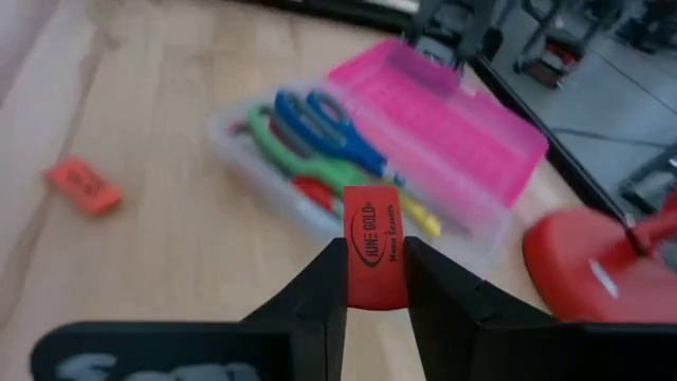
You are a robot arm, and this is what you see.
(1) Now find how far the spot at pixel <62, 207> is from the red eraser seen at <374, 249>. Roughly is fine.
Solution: 20 centimeters.
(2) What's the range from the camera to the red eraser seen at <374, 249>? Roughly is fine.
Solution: 11 centimeters.
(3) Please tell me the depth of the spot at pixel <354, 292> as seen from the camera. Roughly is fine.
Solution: 10 centimeters.
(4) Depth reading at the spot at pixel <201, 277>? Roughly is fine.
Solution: 20 centimeters.
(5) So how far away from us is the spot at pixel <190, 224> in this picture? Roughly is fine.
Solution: 22 centimeters.
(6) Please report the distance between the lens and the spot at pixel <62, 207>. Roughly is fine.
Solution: 20 centimeters.
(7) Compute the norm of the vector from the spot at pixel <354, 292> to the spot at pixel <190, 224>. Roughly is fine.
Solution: 16 centimeters.
